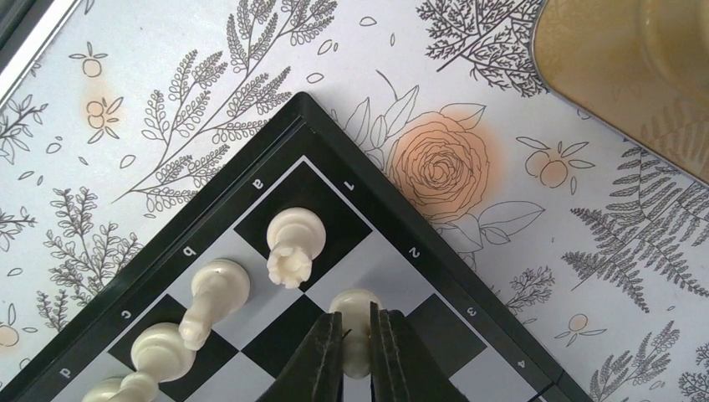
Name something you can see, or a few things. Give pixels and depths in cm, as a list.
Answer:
- small white pawn (355, 301): 10.1 cm
- knight (213, 298): 9.8 cm
- white rook (293, 243): 9.1 cm

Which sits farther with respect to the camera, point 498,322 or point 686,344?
point 686,344

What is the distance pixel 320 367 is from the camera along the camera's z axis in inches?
2.54

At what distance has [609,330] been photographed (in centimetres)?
15.2

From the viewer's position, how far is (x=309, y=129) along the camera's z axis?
107 millimetres

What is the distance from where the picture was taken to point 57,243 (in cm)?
12.8

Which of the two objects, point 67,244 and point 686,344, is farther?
point 686,344

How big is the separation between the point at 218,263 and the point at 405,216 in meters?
0.061

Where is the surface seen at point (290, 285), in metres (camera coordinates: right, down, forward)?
(-0.016, 0.020, 0.089)

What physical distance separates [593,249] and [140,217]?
0.566 feet

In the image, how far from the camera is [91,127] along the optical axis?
0.118m

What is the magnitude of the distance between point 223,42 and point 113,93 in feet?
0.132

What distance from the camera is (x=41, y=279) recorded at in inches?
5.14

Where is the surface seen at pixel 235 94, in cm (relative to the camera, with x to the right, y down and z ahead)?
(-4.0, -3.6, 11.9)

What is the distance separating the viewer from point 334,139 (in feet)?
0.357

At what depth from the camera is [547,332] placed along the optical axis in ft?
0.495

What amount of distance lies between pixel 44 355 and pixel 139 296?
4.1 cm
